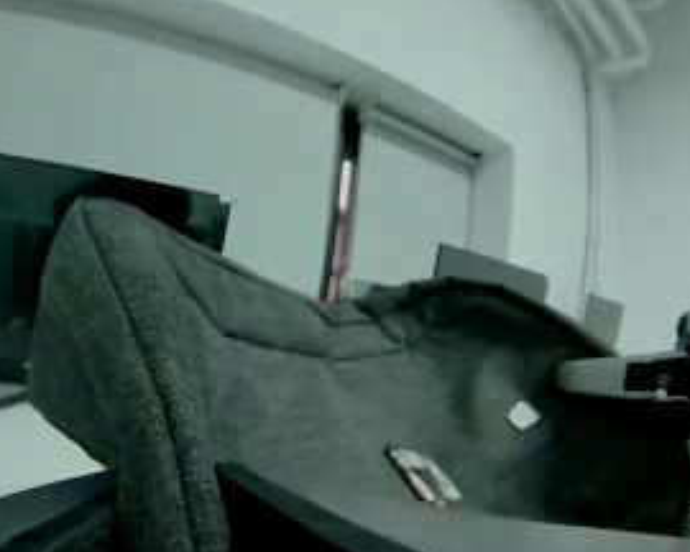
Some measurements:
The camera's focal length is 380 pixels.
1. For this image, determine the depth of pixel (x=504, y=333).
0.337 m
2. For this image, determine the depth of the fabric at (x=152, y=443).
0.076 m
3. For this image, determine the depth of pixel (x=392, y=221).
1.544 m
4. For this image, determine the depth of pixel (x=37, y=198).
0.465 m
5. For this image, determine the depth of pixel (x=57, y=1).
0.689 m
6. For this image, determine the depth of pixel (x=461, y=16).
1.531 m
